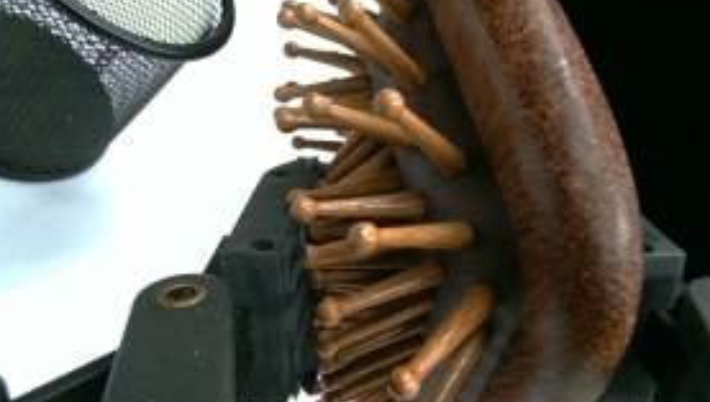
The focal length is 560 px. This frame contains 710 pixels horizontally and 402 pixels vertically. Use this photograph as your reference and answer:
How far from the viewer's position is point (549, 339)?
6.3 cm

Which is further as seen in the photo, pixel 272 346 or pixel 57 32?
pixel 57 32

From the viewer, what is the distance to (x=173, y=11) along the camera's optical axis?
239 mm

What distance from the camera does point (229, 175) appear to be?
326 mm

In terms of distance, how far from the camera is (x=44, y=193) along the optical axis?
241mm

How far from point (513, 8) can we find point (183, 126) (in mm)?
275

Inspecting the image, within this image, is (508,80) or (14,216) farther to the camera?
(14,216)

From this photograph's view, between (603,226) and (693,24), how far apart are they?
1.133 metres

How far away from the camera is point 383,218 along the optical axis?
89mm

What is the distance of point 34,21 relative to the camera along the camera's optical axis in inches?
6.90

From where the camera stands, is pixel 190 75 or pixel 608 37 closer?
pixel 190 75

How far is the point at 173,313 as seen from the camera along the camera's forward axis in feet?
0.236

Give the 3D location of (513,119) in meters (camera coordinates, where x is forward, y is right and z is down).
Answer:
(0.065, 0.019, -0.010)

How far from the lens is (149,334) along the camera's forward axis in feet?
0.222

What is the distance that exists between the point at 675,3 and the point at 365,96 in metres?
1.112

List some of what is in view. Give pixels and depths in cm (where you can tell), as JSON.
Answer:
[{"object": "mesh cup", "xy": [52, 42]}, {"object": "hairbrush", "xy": [539, 193], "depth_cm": 6.2}]

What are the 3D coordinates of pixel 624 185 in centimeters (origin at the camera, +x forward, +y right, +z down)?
(6.0, 3.0, -0.2)

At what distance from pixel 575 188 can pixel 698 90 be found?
112.0 cm
